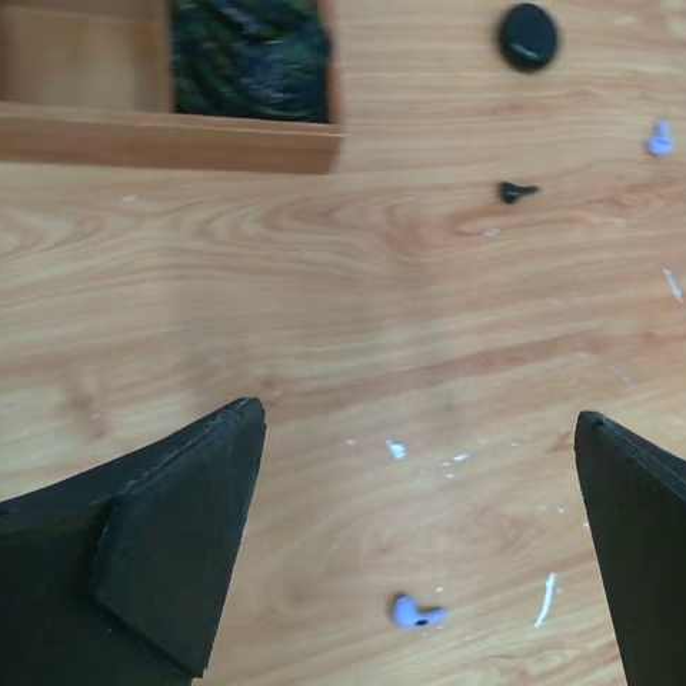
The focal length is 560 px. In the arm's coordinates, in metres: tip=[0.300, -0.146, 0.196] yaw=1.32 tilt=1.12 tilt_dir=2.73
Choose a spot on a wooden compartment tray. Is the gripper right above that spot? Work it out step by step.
Wooden compartment tray: at (57, 79)
Where the gripper would land: (314, 445)
Offset right in the picture ≈ -0.155 m
Offset up in the picture ≈ 0.189 m
Picture right, in the arm's axes = (cos(yaw), sin(yaw)) = (cos(1.32), sin(1.32)) = (0.248, 0.969)
Picture up, in the arm's axes = (-sin(yaw), cos(yaw)) = (-0.969, 0.248)
Move = offset right * picture right + offset up * picture up = -0.155 * (0.248, 0.969) + 0.189 * (-0.969, 0.248) = (-0.222, -0.103) m
Goal = tip + move = (0.300, -0.146) + (-0.222, -0.103) = (0.078, -0.249) m
Distance to move = sqrt((-0.222)^2 + (-0.103)^2) = 0.245 m
Lined up (within 0.02 m)? 0.245 >= 0.02, so no
